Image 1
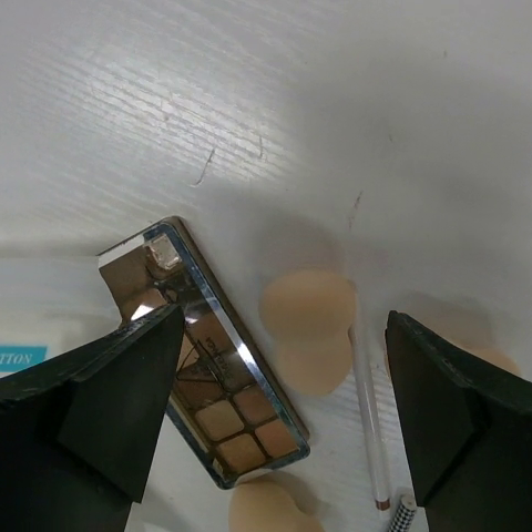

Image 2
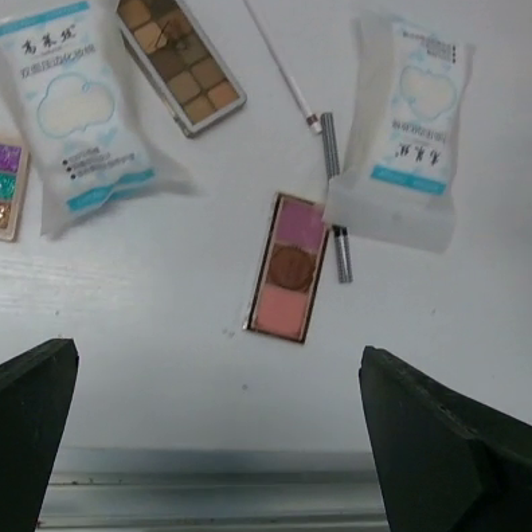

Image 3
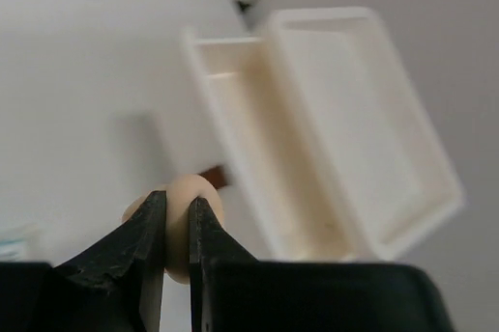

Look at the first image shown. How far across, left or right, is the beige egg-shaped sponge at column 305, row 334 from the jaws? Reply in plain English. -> Probably 0.8 centimeters to the right.
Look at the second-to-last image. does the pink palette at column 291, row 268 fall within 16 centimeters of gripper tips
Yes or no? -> no
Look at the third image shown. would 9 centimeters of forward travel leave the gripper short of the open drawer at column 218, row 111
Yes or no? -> yes
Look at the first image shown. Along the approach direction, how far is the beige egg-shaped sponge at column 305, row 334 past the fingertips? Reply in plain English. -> Around 0.7 centimeters to go.
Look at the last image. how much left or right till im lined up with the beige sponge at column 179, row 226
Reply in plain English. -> Around 0.1 centimeters to the right.
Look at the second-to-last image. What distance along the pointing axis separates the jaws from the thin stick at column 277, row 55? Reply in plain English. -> That'd be 31.1 centimeters.
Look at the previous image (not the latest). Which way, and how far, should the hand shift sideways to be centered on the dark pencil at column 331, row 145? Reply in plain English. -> 7.5 centimeters to the right, approximately.
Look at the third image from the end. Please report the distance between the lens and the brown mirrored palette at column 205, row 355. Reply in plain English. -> Maybe 20.1 centimeters.
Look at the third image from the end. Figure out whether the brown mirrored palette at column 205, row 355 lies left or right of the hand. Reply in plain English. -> Pretty sure it's left.
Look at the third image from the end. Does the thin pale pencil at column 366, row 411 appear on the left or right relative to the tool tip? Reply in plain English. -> right
